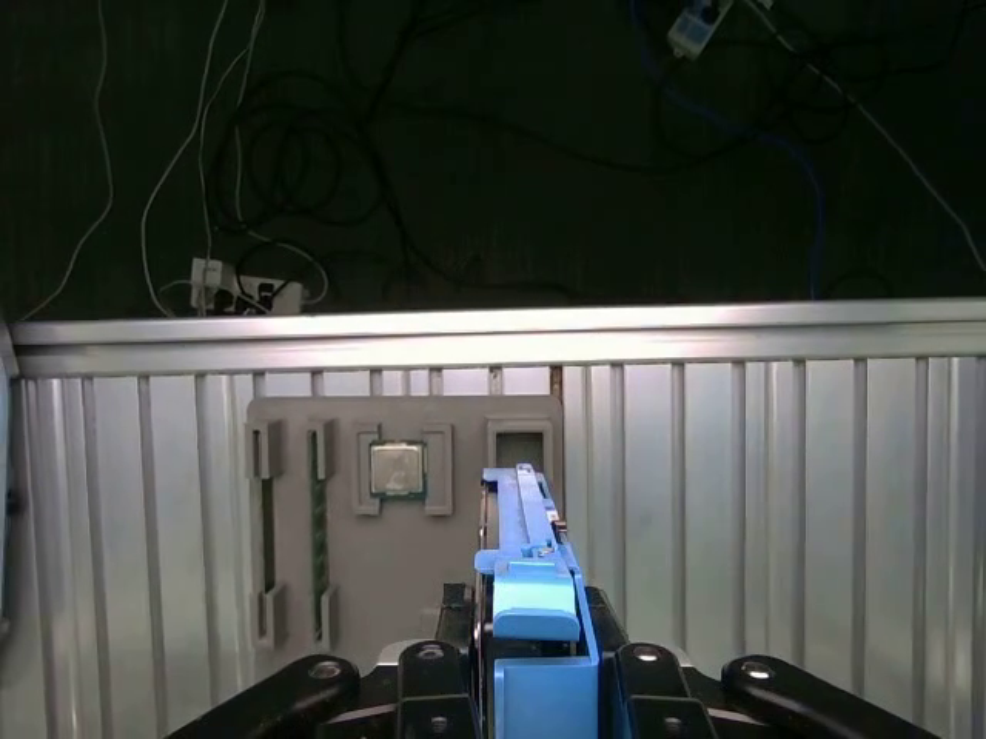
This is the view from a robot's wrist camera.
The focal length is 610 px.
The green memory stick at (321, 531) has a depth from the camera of 39.6 centimetres.
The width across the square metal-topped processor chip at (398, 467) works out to 3.3 centimetres.
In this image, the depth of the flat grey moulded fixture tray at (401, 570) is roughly 40.2 centimetres.
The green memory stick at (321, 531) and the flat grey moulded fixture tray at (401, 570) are 5.8 centimetres apart.
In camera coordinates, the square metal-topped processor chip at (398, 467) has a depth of 38.8 centimetres.
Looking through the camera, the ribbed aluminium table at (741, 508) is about 40.3 centimetres away.
